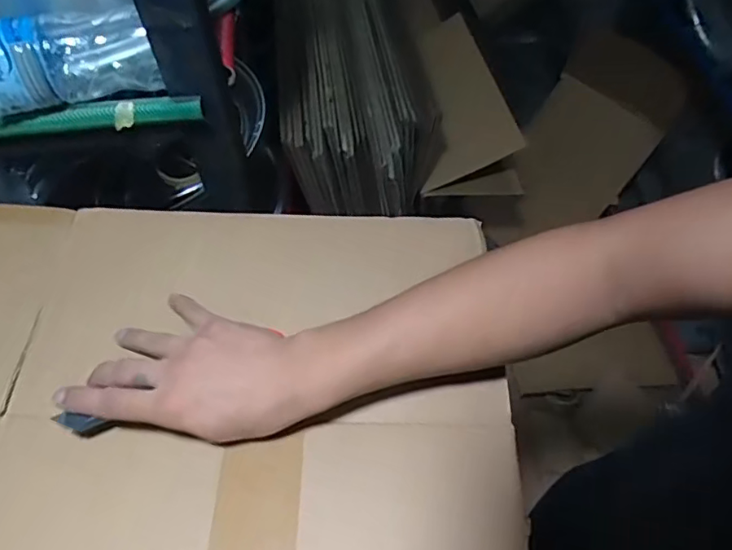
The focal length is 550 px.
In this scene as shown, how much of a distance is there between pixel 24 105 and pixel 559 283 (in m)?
0.467

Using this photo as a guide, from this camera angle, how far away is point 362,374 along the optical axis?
38.8cm

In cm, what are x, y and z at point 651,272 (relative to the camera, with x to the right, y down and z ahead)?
(17.6, -0.2, 33.5)

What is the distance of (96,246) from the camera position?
0.507 meters

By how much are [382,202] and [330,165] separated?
12.0cm

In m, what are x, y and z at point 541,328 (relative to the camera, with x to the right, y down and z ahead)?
(0.120, 0.036, 0.376)

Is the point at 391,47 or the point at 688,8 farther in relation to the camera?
the point at 688,8

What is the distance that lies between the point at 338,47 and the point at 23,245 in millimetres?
827

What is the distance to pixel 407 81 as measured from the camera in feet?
3.804

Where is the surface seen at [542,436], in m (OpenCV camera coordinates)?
(0.474, 0.429, 1.476)

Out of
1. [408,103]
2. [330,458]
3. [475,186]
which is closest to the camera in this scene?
[330,458]

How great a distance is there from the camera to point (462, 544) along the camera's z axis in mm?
375

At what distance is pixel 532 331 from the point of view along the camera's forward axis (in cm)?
37.7

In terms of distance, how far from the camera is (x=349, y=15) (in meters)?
1.232

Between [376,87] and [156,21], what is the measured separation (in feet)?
2.348

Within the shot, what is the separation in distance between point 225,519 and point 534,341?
0.246 meters

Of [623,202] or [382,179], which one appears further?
[623,202]

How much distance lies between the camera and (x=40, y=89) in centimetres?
46.8

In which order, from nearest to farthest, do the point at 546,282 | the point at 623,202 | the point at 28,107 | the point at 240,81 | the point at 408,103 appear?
the point at 546,282 < the point at 28,107 < the point at 240,81 < the point at 408,103 < the point at 623,202

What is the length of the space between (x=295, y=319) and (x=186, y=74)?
9.78 inches

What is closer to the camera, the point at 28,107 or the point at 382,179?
the point at 28,107

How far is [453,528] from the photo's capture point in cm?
38.2

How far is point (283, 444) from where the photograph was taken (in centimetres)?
41.2
